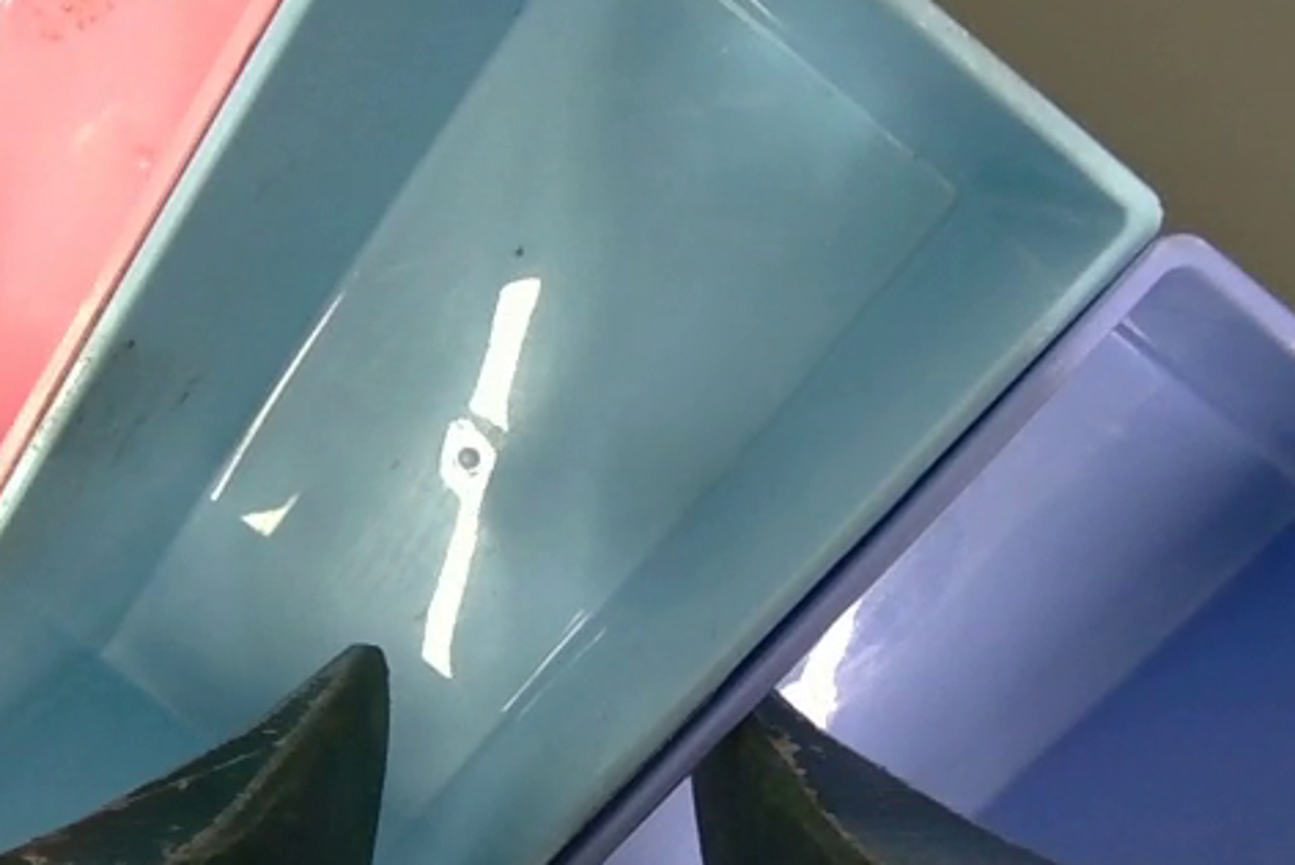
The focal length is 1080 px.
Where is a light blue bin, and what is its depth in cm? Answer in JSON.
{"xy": [602, 199], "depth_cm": 16.4}
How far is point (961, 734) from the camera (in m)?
0.182
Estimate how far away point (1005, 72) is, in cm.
8.8
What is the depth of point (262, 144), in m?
0.112
